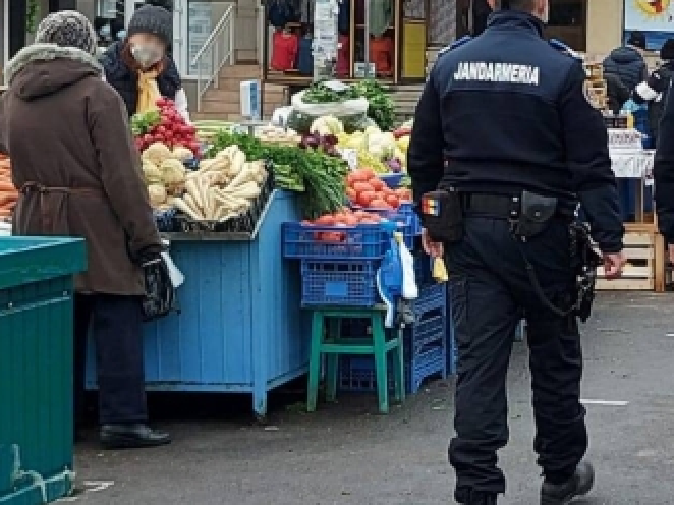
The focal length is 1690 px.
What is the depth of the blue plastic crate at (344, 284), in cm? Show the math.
Edges: (300, 284), (376, 284)
Real size ~ 36.7 cm
Apparent size = 376 - 300 = 76 px
Distance from the camera = focal length * real size / apparent size = 1690 * 36.7 / 76 = 816.1 cm
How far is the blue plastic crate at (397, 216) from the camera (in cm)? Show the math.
Edges: (363, 209), (421, 250)
Real size ~ 36.5 cm
Apparent size = sqrt((421 - 363)**2 + (250 - 209)**2) = 71 px
Distance from the camera = focal length * real size / apparent size = 1690 * 36.5 / 71 = 868.8 cm
